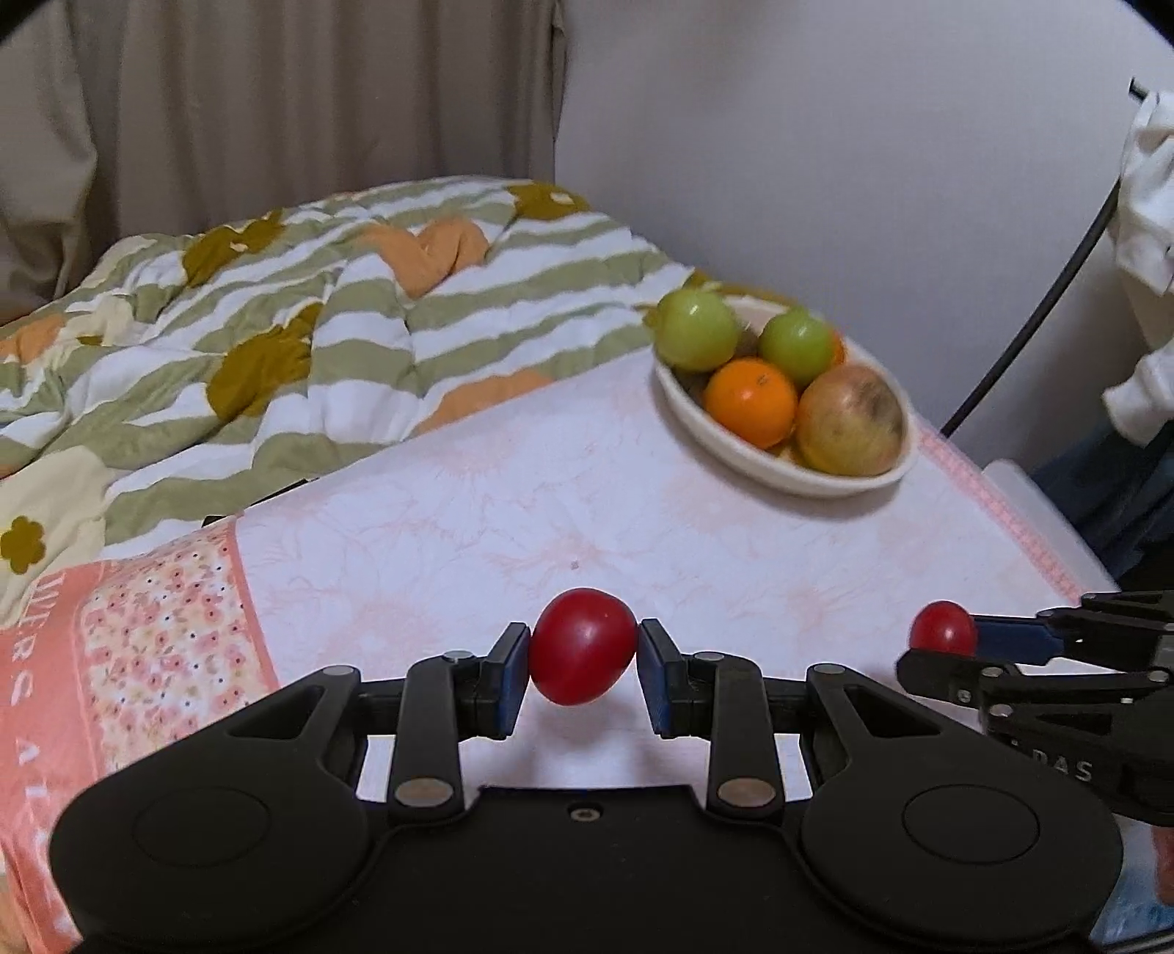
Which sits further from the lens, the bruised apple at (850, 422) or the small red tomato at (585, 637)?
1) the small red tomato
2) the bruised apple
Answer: 2
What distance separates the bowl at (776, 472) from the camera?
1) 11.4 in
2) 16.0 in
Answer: 1
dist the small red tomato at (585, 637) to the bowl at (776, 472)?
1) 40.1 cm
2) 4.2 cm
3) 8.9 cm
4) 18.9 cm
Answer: 4
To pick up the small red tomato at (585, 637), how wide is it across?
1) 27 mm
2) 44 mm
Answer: 1
